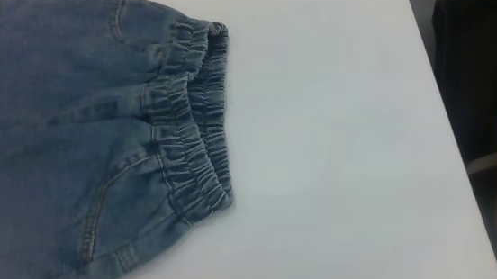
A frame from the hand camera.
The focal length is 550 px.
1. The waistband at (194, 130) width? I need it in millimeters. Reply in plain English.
The real width of the waistband at (194, 130) is roughly 73 mm.
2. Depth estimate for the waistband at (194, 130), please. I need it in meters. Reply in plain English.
In camera coordinates, the waistband at (194, 130) has a depth of 0.530 m.
